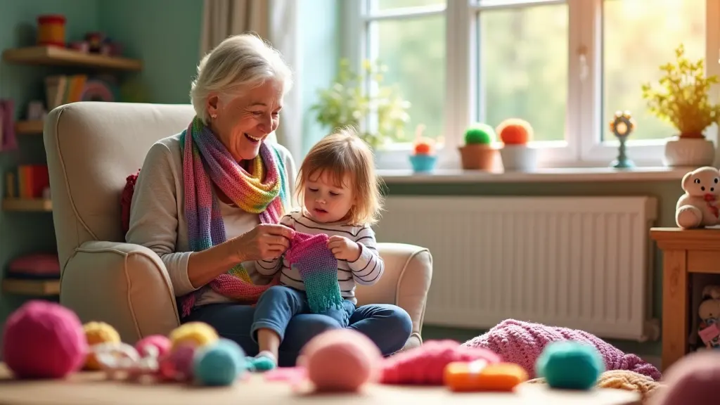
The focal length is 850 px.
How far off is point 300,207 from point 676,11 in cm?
178

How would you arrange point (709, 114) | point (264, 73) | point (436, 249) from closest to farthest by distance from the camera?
point (264, 73) → point (709, 114) → point (436, 249)

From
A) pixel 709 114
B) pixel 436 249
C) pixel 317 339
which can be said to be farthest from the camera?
pixel 436 249

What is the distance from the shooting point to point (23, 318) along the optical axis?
1.15 metres

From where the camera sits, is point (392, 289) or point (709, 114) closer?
point (392, 289)

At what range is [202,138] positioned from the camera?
2.05 meters

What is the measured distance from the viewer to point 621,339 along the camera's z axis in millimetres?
3064

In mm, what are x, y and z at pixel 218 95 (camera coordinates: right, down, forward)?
(-342, -257, 2059)

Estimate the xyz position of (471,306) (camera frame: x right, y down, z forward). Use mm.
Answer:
(432, 405, 3307)

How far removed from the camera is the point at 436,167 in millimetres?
3582

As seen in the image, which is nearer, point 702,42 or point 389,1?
point 702,42

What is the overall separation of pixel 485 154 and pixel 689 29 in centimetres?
86

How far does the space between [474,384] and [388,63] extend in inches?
109

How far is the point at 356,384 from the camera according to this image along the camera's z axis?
3.59 feet

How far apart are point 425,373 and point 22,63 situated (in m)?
3.10

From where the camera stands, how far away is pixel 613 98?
3.25 metres

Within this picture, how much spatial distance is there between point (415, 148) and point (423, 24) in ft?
1.94

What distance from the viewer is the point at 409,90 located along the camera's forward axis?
371cm

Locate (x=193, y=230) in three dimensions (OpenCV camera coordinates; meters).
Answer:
(-0.39, 0.07, 1.98)

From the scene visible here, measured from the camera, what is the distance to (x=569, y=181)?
3084mm

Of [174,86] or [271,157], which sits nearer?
[271,157]

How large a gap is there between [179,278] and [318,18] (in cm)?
205

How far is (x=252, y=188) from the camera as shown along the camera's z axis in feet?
6.70
